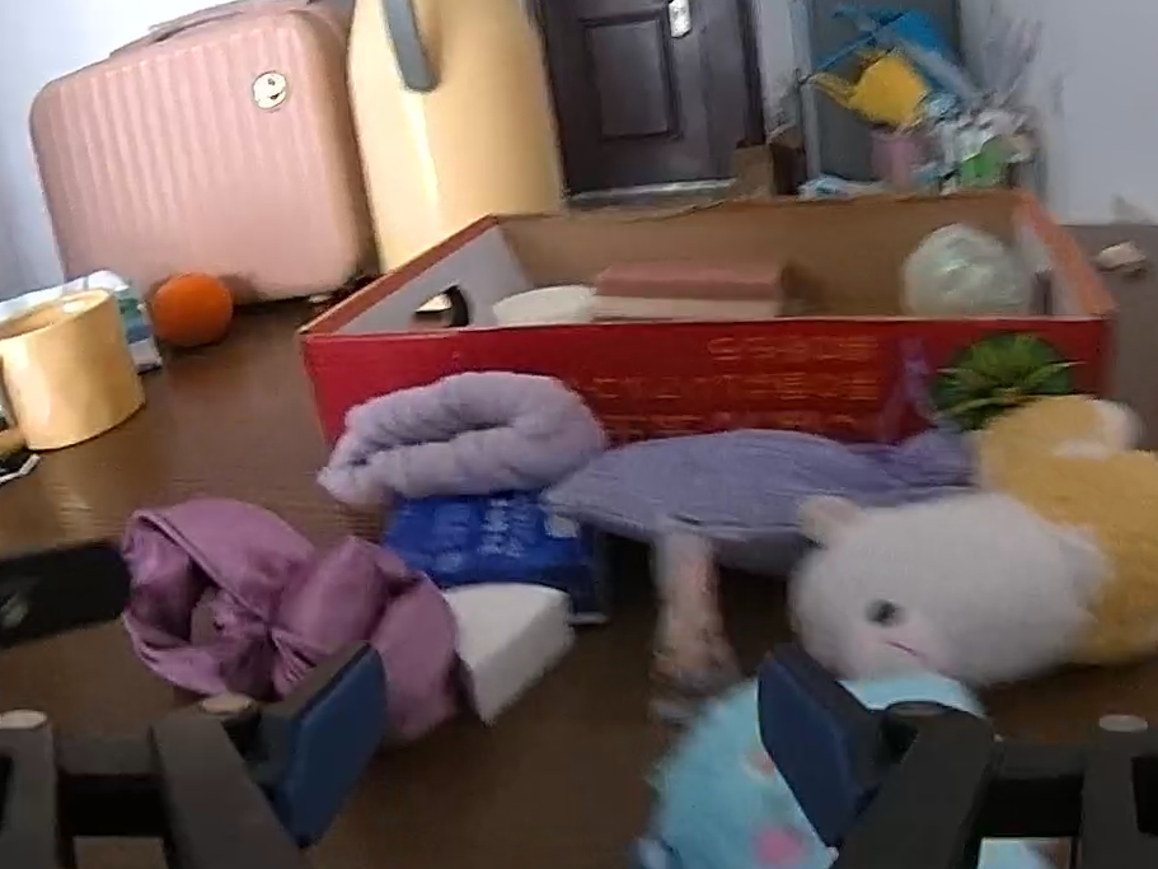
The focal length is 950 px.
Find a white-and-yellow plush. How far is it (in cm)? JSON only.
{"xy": [990, 552], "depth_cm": 22.7}
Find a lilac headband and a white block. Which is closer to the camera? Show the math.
Lilac headband: at (464, 442), depth ≈ 33.2 cm
White block: at (509, 627), depth ≈ 27.5 cm
Comparison: 27.5 < 33.2
Closer: white block
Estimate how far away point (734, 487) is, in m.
0.290
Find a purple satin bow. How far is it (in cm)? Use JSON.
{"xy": [277, 603], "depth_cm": 27.4}
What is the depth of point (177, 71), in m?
0.659
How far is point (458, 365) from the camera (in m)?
0.389
